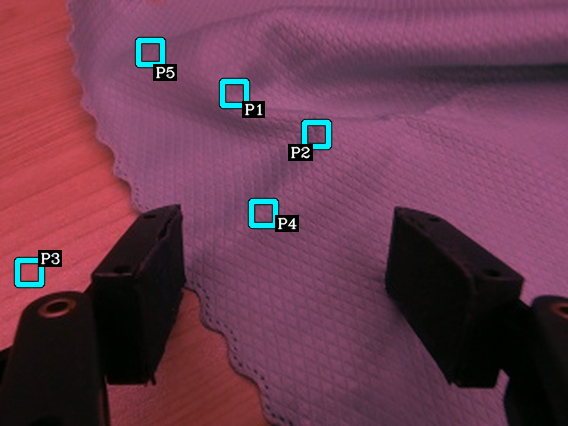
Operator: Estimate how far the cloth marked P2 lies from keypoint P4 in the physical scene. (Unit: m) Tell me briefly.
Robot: My estimate is 0.032m.
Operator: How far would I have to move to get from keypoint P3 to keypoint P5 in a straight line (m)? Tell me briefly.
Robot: approx 0.086m
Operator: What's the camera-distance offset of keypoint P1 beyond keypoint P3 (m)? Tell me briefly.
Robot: Estimated 0.022m.
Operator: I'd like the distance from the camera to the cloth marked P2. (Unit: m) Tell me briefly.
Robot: Estimated at 0.117m.
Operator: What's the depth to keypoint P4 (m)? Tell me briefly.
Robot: Around 0.102m.
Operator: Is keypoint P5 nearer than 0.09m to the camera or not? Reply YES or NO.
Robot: NO.
